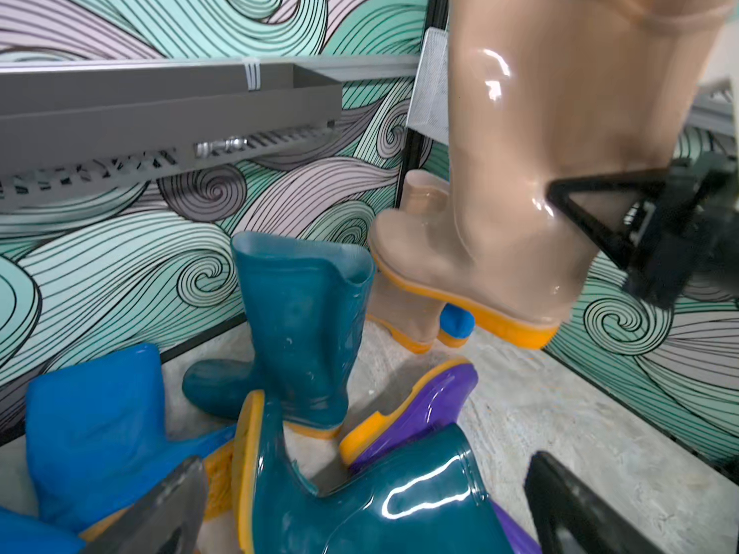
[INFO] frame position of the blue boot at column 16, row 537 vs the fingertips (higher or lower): lower
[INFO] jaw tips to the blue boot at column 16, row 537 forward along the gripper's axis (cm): 10.6
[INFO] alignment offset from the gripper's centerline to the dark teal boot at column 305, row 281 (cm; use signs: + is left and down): [6.1, 7.1]
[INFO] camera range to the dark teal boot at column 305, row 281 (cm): 33.4
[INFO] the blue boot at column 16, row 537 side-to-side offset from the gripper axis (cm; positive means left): 31.6
